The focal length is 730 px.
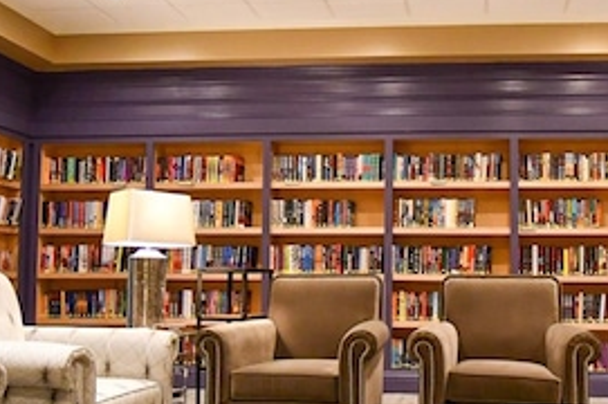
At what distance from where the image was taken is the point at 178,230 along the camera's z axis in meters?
4.20

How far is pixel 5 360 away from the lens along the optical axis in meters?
2.61

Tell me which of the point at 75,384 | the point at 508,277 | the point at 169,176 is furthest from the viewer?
the point at 169,176

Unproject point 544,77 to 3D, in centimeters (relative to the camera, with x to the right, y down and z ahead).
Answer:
(189, -98, 558)

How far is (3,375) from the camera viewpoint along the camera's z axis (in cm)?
230

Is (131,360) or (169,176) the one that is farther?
(169,176)

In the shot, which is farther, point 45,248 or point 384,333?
point 45,248

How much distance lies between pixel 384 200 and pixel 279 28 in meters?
1.59

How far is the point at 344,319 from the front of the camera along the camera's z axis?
159 inches

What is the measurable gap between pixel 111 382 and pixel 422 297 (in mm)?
3119

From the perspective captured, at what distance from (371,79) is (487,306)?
2.52 m

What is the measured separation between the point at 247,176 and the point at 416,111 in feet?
5.23

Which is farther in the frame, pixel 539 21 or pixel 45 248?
pixel 45 248

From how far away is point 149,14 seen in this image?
232 inches

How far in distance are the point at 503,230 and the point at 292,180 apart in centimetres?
176

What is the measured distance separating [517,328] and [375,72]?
8.92ft

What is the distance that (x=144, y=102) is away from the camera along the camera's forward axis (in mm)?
6389

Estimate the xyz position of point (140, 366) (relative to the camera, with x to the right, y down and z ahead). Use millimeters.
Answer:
(-697, 731, 3352)

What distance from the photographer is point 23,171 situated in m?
6.59

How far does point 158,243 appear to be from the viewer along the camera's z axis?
4.17 meters

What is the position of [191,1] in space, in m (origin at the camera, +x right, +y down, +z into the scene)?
(-0.76, -1.42, 5.56)

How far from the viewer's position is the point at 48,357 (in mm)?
2581

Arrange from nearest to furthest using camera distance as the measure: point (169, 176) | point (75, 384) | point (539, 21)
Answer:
point (75, 384) → point (539, 21) → point (169, 176)
